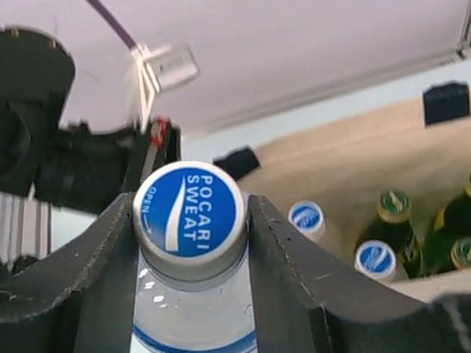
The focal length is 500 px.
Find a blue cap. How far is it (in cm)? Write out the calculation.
Position in the image: (188, 205)
Edges: (189, 161), (189, 279)
Size in the image = 279 − 161 = 118 px
Real size ≈ 3.0 cm
Depth = focal length × real size ÷ size in the image = 500 × 3.0 ÷ 118 = 12.7 cm
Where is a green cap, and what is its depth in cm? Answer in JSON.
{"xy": [470, 252], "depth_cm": 39.6}
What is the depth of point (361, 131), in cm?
43.3
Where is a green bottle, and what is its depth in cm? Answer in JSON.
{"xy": [391, 229], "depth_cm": 45.6}
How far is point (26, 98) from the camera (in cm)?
26.8
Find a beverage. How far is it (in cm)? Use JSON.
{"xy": [194, 319], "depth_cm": 15.4}
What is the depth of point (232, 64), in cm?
78.1
